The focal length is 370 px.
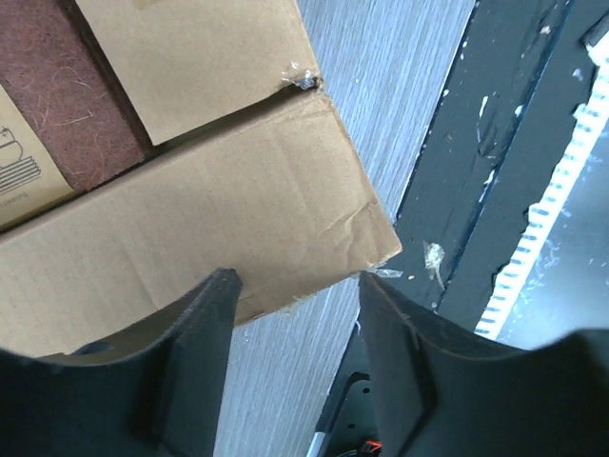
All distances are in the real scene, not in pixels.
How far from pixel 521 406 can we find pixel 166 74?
0.150 m

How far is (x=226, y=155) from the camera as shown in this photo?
0.498ft

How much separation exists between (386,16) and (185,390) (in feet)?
0.766

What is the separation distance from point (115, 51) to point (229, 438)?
12.25 inches

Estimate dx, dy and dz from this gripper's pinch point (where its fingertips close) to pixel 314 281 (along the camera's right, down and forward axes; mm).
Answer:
(7, 3, 10)

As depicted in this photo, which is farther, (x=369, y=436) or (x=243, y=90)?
(x=369, y=436)

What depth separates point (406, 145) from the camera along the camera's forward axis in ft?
0.841

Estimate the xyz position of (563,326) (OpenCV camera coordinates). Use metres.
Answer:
(0.228, 0.084, 0.326)

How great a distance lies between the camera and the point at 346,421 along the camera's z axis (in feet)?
1.091

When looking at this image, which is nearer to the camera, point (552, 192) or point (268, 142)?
point (268, 142)

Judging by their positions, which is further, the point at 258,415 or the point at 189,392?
the point at 258,415

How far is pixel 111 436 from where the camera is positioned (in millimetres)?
58

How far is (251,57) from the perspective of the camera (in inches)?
5.69

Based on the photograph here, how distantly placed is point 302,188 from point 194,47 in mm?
68

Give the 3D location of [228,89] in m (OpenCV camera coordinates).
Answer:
(-0.030, -0.056, 0.148)

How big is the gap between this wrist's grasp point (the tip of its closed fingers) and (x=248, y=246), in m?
0.025

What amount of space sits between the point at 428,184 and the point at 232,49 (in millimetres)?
175

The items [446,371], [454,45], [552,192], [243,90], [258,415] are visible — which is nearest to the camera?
[446,371]

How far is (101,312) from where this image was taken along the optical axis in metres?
0.164

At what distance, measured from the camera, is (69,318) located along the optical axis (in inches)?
6.47

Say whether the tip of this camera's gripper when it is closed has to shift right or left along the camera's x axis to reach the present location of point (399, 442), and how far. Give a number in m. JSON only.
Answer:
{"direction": "right", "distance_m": 0.026}

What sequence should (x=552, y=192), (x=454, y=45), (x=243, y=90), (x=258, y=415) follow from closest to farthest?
(x=243, y=90), (x=454, y=45), (x=552, y=192), (x=258, y=415)

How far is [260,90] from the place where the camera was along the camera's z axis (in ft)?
0.489

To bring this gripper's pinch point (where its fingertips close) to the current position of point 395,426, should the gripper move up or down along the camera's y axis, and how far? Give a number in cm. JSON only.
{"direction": "down", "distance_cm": 3.1}

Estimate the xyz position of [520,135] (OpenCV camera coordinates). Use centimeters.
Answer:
(15.2, -6.7, 26.2)

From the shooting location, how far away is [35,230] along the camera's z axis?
0.153m

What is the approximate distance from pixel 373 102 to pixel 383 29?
43 mm
